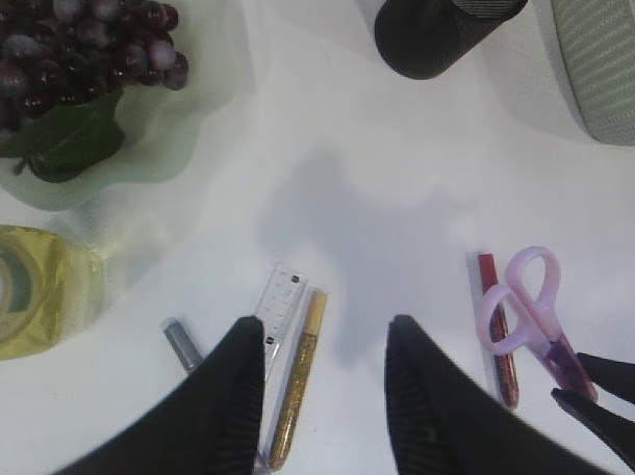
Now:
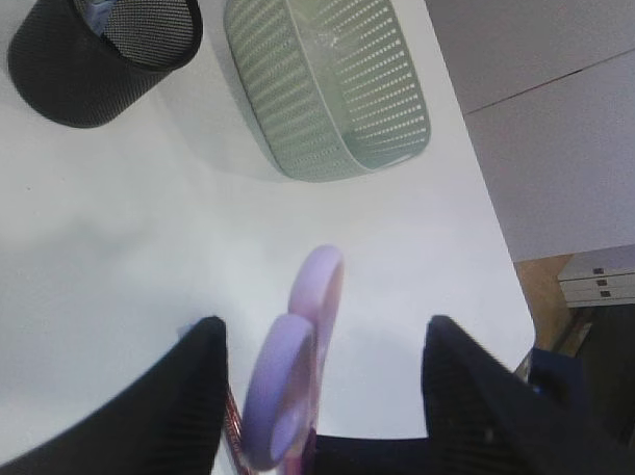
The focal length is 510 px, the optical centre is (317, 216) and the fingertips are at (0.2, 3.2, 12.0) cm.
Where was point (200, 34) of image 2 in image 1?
out of view
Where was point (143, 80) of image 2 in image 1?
[476, 33]
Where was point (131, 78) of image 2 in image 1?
[467, 32]
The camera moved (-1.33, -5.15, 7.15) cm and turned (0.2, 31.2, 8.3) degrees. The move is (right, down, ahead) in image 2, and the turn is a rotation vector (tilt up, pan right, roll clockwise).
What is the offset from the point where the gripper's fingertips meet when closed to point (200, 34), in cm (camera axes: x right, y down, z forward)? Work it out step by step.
Match in image 1: out of view, so can't triangulate
Depth by eye ≈ 31.8 cm
Right of the camera = (x - centre x) × depth / focal length = (200 - 317) × 31.8 / 510 = -7.3 cm
Down from the camera = (y - centre y) × depth / focal length = (34 - 216) × 31.8 / 510 = -11.3 cm
From the fingertips = (right, down, depth) - fingertips = (-7.3, -11.3, 31.8) - (0.2, 3.2, 12.0) = (-7.5, -14.5, 19.8) cm
Between the fingers? no
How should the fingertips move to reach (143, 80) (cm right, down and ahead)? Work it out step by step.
Match in image 1: (476, 33)
Lens distortion: small
Corrected for the turn = (476, 33) rotated by (-0.2, -31.2, -8.3) degrees = (164, 35)
Disparity in y = 35 - 80 = -45 px
Pixels from centre = 35 - 216 = -181 px
Depth = (focal length × move down - pixels from centre × move ahead) / disparity = (510 × (-5.15) - (-181) × 7.15) / (-45) = (-2626.5 - (-1294.15)) / (-45) = -1332.35 / (-45) = 29.6 cm
Right of the camera = (x - centre x) × depth / focal length = (143 - 317) × 29.6 / 510 = -10.1 cm
Down from the camera = (y - centre y) × depth / focal length = (80 - 216) × 29.6 / 510 = -7.9 cm
From the fingertips = (right, down, depth) - fingertips = (-10.1, -7.9, 29.6) - (0.2, 3.2, 12.0) = (-10.3, -11.1, 17.6) cm
Between the fingers? no
